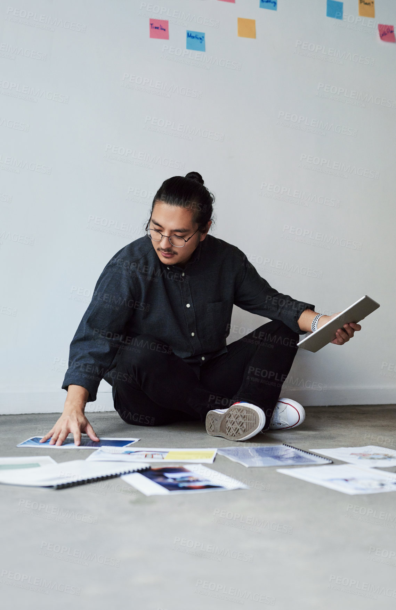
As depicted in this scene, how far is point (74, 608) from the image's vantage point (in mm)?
553

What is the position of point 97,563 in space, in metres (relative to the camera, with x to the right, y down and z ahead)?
(-0.13, 0.34, 0.65)

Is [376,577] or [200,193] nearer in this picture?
[376,577]

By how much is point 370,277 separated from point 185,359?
4.34ft

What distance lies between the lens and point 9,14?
76.2 inches

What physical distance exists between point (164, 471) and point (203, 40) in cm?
193

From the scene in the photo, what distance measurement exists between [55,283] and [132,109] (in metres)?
0.80

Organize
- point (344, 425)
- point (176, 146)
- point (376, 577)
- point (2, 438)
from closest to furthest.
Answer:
1. point (376, 577)
2. point (2, 438)
3. point (344, 425)
4. point (176, 146)

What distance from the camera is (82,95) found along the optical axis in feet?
6.68

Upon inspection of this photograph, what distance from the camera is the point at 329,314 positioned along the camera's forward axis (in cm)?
244

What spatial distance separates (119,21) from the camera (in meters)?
2.09

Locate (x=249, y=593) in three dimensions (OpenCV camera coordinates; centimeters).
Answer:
(6, 34, 60)

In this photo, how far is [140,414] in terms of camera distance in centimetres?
167

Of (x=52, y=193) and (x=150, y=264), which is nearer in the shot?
(x=150, y=264)

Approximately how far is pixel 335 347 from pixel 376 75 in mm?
1401

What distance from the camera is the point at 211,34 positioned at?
2.23 m

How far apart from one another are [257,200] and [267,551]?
181 centimetres

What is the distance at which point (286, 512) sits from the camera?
2.83 ft

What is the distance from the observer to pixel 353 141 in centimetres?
250

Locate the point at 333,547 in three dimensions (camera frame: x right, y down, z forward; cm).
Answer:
(20, 35, 73)

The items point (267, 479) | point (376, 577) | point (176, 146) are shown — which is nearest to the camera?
point (376, 577)

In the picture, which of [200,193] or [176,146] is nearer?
[200,193]

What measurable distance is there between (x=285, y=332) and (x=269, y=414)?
259mm
